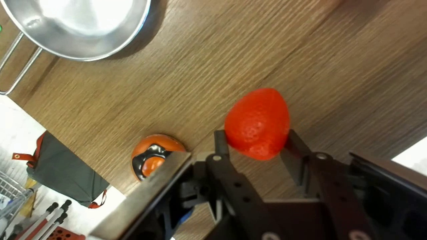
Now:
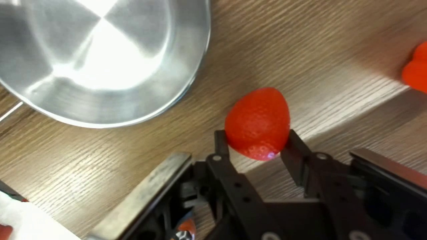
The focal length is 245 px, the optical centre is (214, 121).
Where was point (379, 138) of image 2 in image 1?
[347, 44]
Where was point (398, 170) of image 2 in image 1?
on the gripper
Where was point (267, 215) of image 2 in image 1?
on the gripper
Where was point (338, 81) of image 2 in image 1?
out of view
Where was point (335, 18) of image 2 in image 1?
out of view
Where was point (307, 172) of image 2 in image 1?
on the gripper
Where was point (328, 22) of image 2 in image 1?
out of view
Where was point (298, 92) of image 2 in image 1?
[251, 11]
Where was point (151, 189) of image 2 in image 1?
on the gripper
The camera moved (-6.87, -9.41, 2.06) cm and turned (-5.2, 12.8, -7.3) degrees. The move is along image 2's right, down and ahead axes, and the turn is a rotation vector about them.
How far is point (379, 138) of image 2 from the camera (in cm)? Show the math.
In image 1: (347, 44)
Lens distortion: small
Corrected for the turn = (347, 44) rotated by (5.2, -12.8, 7.3) degrees = (295, 41)
Disparity in y = 41 - 138 = -97 px
Pixels from centre = 41 - 121 = -80 px
Depth = (focal length * move down - pixels from centre * move ahead) / disparity = (245 * (-9.41) - (-80) * 2.06) / (-97) = (-2305.45 - (-164.8)) / (-97) = -2140.65 / (-97) = 22.1 cm
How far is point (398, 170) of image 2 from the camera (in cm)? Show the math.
In image 1: it moves with the camera, so can't triangulate
Depth ≈ 11.3 cm
